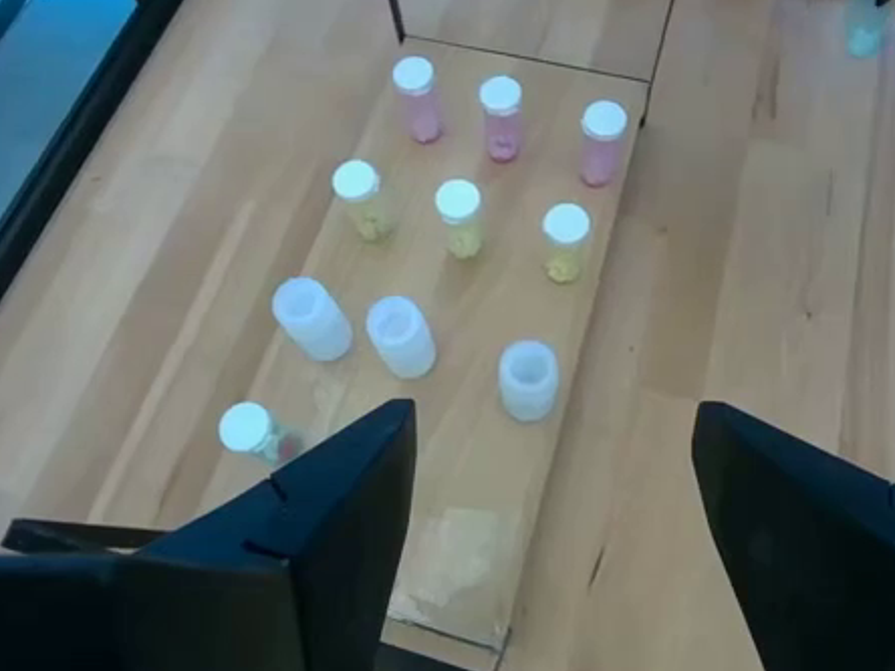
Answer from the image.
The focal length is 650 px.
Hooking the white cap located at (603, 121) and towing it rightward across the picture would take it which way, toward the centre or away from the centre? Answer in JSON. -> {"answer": "away from the centre"}
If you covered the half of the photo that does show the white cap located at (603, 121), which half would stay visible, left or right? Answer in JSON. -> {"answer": "left"}
